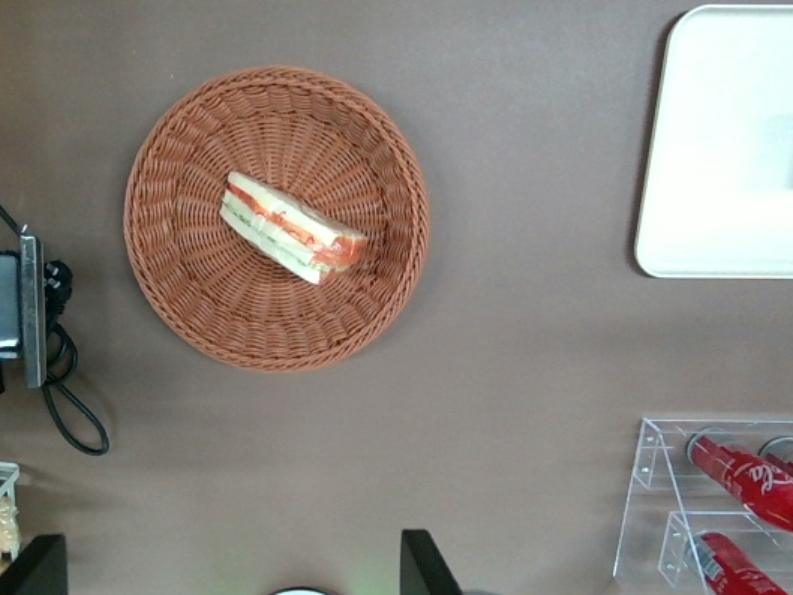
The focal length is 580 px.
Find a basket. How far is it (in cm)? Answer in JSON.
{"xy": [192, 307], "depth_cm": 60.0}
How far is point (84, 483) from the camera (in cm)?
69.2
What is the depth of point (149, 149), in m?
0.546
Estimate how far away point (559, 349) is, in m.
0.647
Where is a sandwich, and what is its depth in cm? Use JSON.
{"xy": [291, 227], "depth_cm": 53.1}
